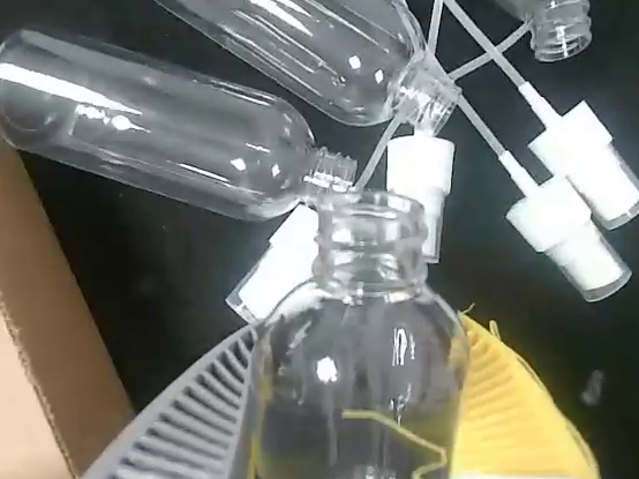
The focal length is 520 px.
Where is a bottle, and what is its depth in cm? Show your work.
Pixel: (226, 148)
Endpoints: (152, 191), (189, 71)
Apparent size = √((189 - 152)² + (191 - 71)²) = 126 px
Real size ≈ 4.4 cm
Distance from the camera = focal length × real size / apparent size = 520 × 4.4 / 126 = 18.2 cm
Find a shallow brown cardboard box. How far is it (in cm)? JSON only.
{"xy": [65, 406], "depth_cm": 15.6}
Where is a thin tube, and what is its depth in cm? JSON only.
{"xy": [521, 31], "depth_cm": 20.9}
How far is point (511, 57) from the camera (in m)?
0.208
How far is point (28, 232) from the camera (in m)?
0.184
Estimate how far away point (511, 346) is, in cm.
19.1
